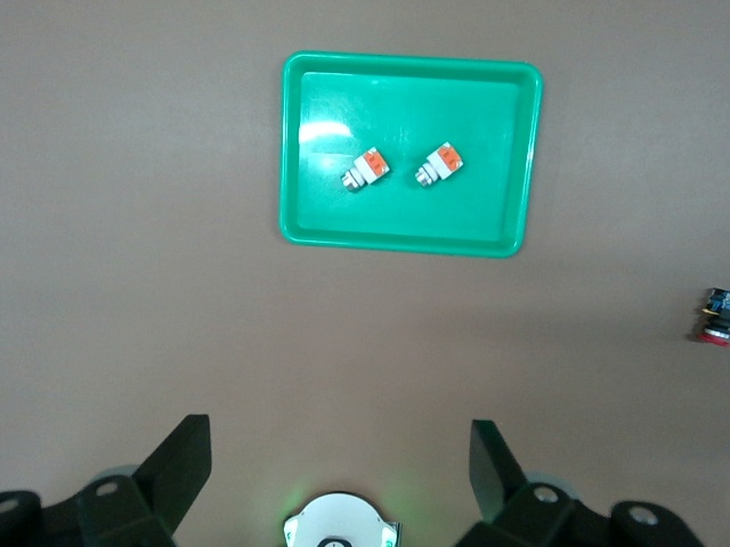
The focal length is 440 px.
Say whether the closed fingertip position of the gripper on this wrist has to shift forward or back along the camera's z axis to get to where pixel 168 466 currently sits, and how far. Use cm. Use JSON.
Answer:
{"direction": "back", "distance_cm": 4.5}

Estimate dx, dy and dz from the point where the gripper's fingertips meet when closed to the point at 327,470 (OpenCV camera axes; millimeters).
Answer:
(-57, 253, 559)

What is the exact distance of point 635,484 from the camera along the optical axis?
703 millimetres

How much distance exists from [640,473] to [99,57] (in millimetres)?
1015

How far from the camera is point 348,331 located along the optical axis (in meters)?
0.670

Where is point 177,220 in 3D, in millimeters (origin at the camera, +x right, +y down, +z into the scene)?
(-280, -85, 645)

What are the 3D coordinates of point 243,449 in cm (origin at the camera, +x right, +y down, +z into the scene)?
(-20.5, 28.1, 72.2)

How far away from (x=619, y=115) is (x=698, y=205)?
6.73 inches

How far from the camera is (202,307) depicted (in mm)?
672

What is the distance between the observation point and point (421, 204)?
0.627 meters

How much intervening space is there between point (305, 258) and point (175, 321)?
229 mm

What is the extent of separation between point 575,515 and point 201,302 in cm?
64.5

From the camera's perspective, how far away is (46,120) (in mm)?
621

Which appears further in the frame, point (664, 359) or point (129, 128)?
point (664, 359)

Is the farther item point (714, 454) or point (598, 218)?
point (714, 454)

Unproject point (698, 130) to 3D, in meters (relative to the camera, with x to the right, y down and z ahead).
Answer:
(0.446, -0.200, 0.592)

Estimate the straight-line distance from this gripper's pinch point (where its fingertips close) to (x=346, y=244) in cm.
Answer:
47.0

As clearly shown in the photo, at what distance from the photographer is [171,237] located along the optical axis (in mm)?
651

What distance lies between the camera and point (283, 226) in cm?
61.9

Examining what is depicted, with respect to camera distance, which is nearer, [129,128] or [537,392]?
[129,128]

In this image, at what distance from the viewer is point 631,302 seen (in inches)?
25.35

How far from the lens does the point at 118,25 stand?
591mm

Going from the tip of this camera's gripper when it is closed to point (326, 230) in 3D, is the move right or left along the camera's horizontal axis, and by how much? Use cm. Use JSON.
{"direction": "left", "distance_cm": 5.0}

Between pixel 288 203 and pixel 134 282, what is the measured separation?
0.891 ft

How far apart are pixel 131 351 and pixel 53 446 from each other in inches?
9.12
